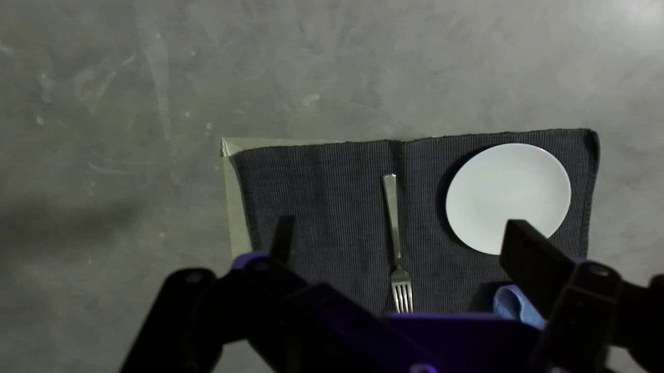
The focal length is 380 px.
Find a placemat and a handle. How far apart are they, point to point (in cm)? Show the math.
Placemat: at (309, 182), depth ≈ 47.3 cm
Handle: at (388, 177), depth ≈ 46.0 cm
Gap across the image ≈ 9.6 cm
Depth gap = 47.3 - 46.0 = 1.3 cm
Straight-line distance = sqrt(gap across the image^2 + depth gap^2) = sqrt(9.6^2 + 1.3^2) = 9.7 cm
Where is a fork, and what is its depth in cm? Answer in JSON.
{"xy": [400, 277], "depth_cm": 49.1}
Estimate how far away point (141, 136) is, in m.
0.47
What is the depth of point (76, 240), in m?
0.53
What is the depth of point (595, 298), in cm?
9.5
